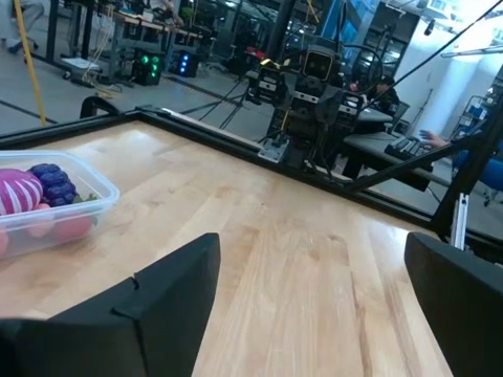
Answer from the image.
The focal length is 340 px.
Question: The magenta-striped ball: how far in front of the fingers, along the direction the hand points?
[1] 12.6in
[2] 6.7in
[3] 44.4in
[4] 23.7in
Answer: [2]

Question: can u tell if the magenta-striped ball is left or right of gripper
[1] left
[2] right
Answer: [1]

